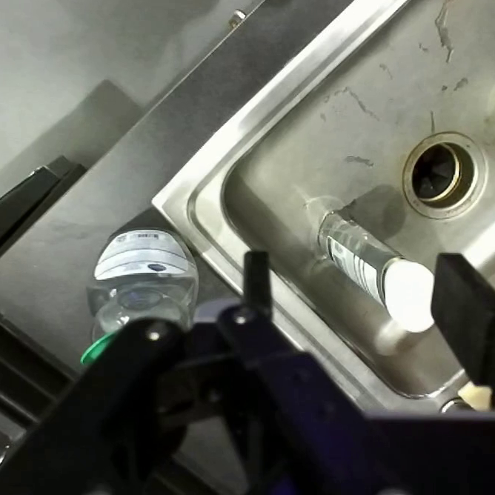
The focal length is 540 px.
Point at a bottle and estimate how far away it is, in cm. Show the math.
Pixel: (144, 281)
Endpoints: (87, 288), (197, 274)
Size in pixels = √((197 − 87)² + (288 − 274)²) = 111 px
True size ≈ 8.6 cm
Distance from the camera = focal length × true size / size in pixels = 540 × 8.6 / 111 = 41.8 cm
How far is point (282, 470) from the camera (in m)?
0.084
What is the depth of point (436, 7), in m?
0.638
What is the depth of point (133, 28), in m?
1.317
